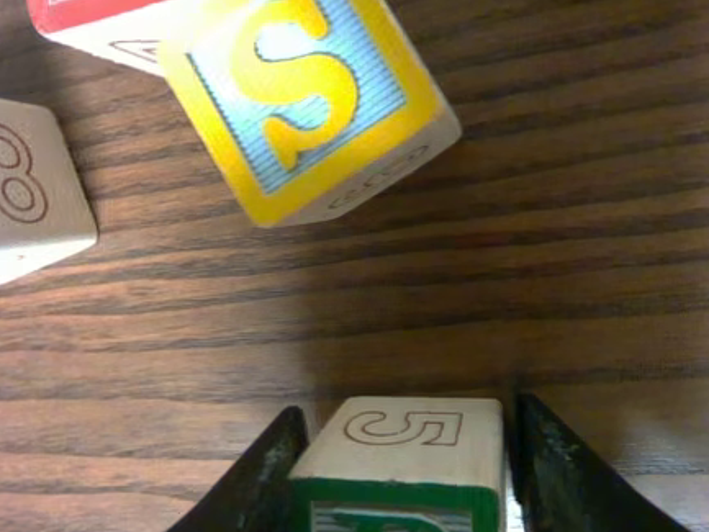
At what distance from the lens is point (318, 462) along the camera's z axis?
0.075 m

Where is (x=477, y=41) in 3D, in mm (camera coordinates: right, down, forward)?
(21, -39, 90)

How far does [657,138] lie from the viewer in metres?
0.084

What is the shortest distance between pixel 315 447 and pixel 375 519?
0.016 meters

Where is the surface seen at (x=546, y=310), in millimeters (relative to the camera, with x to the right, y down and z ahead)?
(34, 8, 92)

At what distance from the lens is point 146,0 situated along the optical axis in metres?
0.073

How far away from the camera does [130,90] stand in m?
0.110

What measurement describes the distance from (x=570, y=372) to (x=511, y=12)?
0.064 meters

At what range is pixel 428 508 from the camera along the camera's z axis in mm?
65

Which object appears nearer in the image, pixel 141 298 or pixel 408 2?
pixel 408 2

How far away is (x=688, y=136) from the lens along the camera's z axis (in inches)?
3.24

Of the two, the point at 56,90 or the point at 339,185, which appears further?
the point at 56,90

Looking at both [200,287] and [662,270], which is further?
[200,287]

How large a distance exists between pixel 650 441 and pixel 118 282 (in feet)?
0.356

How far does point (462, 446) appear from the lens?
7.5 centimetres

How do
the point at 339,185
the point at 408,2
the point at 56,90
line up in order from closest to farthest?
the point at 339,185 → the point at 408,2 → the point at 56,90

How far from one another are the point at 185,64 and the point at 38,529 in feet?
0.385

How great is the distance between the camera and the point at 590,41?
0.085 meters

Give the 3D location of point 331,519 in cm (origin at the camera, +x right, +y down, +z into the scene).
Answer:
(-0.3, 3.3, 7.0)

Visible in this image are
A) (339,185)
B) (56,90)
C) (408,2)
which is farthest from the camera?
(56,90)

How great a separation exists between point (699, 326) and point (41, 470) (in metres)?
0.142

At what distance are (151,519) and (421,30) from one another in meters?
0.116

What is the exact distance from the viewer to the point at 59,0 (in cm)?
7.6
